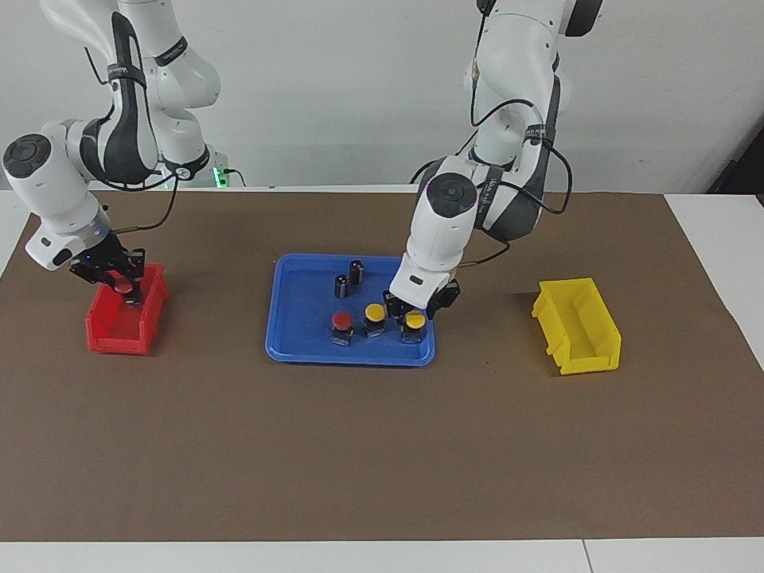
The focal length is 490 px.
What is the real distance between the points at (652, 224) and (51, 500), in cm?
141.1
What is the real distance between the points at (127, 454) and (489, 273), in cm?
82.0
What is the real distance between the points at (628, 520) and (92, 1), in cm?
117.3
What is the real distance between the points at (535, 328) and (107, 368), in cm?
86.6
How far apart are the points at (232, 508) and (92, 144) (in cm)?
61.8
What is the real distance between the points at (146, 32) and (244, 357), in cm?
68.9
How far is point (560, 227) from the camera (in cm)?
118.4
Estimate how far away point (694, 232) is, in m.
1.193
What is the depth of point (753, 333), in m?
1.031
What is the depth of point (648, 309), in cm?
105.4
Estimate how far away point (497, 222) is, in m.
0.725
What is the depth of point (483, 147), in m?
1.270
